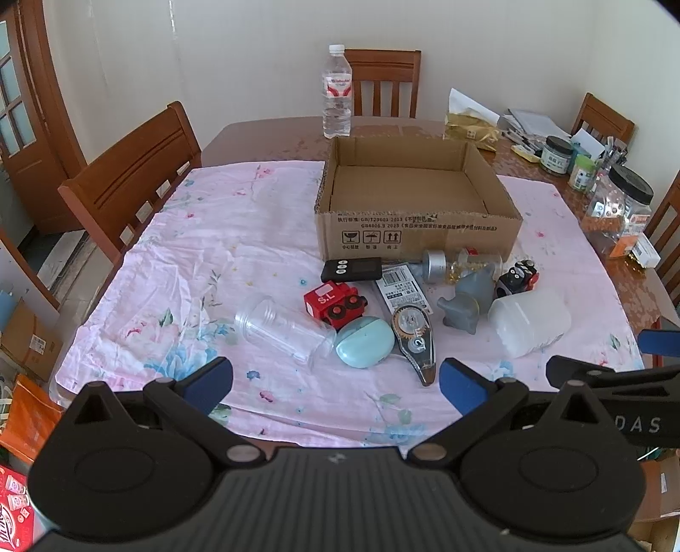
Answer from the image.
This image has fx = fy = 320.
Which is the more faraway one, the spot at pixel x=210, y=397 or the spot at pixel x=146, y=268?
The spot at pixel x=146, y=268
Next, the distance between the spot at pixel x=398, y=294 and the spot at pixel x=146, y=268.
35.3 centimeters
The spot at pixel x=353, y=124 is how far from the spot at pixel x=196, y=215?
47.0 centimeters
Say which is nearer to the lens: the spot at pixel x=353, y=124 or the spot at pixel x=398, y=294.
The spot at pixel x=398, y=294
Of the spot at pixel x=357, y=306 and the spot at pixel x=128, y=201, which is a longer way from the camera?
The spot at pixel x=128, y=201
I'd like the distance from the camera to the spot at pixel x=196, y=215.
48.0 centimeters
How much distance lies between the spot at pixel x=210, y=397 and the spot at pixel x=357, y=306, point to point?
22.0 centimeters
